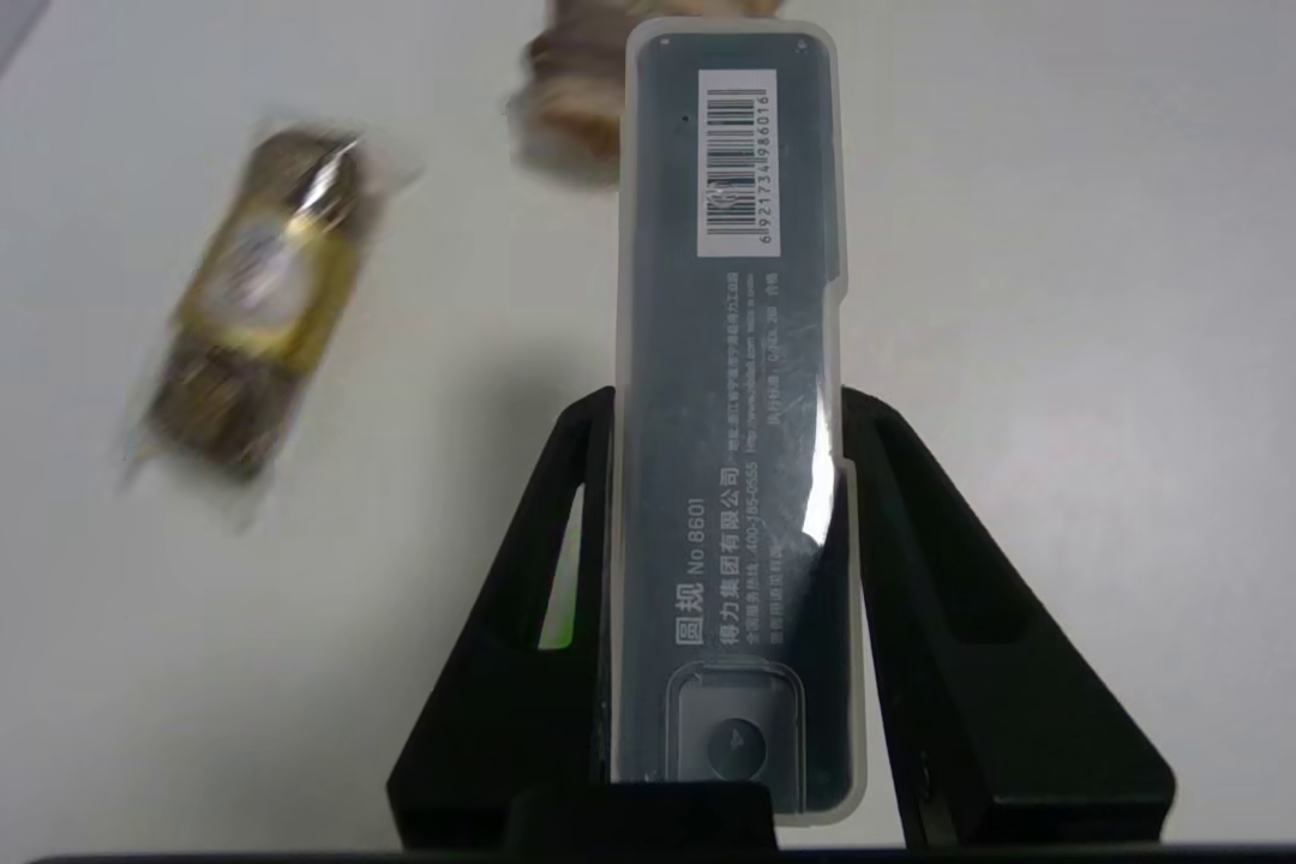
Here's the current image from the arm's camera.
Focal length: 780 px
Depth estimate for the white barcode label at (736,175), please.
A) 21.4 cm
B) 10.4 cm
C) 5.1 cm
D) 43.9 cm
B
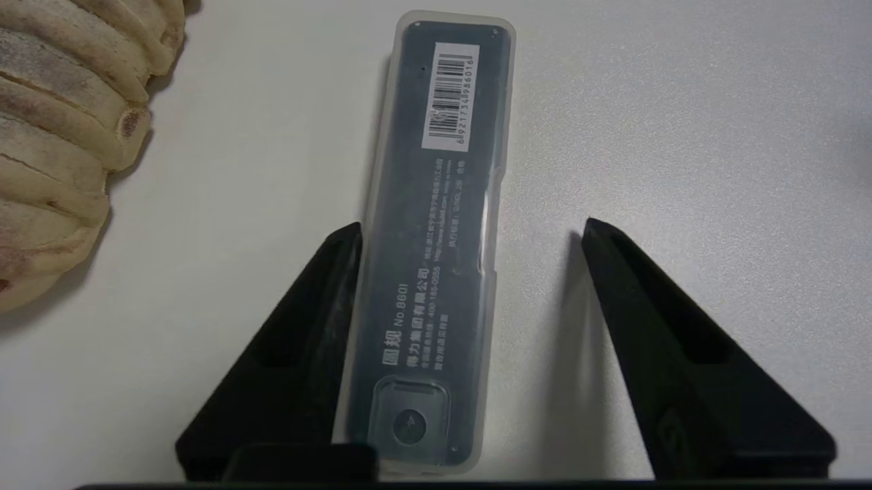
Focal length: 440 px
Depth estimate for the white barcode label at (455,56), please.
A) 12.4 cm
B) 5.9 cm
A
